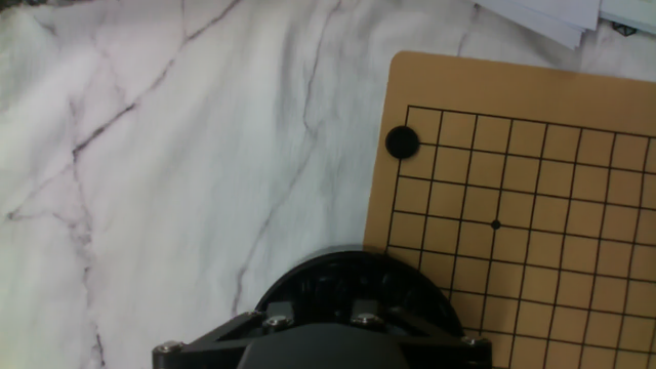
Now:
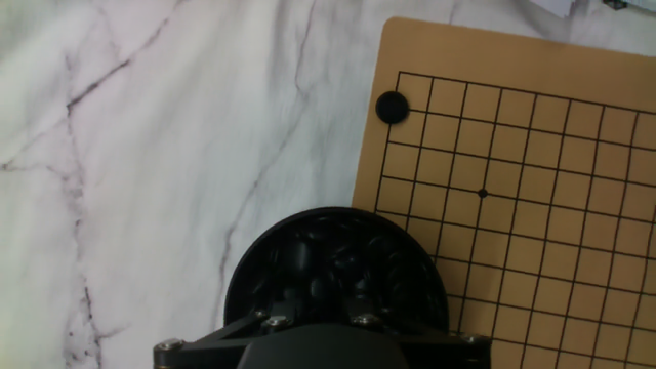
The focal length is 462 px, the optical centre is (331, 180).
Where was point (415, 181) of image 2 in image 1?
[427, 215]
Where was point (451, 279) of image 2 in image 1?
[467, 314]
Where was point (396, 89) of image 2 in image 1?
[405, 124]
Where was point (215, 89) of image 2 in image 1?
[223, 129]
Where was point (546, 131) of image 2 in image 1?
[558, 160]
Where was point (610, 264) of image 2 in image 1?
[625, 291]
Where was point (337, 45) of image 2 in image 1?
[344, 81]
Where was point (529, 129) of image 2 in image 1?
[541, 159]
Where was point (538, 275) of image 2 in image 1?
[554, 304]
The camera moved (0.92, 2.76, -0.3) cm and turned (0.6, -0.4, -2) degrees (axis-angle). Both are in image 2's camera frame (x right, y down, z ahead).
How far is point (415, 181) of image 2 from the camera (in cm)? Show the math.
Same point in image 1: (427, 215)
Lens distortion: small
Corrected for the turn = (427, 215) rotated by (-0.6, 0.4, 2) degrees = (429, 223)
Shift in y = 223 − 181 = 42 px
Pixels from centre = 223 − 180 = 43 px
Depth = (focal length × move down − pixels from centre × move ahead) / shift = (462 × 2.76 − 43 × (-0.3)) / 42 = (1275.12 − (-12.9)) / 42 = 1288.02 / 42 = 30.7 cm
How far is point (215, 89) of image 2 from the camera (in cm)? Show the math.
Same point in image 1: (223, 129)
Lens distortion: small
Corrected for the turn = (223, 129) rotated by (-0.6, 0.4, 2) degrees = (228, 130)
Shift in y = 130 − 89 = 41 px
Pixels from centre = 130 − 180 = -50 px
Depth = (focal length × move down − pixels from centre × move ahead) / shift = (462 × 2.76 − (-50) × (-0.3)) / 41 = (1275.12 − 15) / 41 = 1260.12 / 41 = 30.7 cm
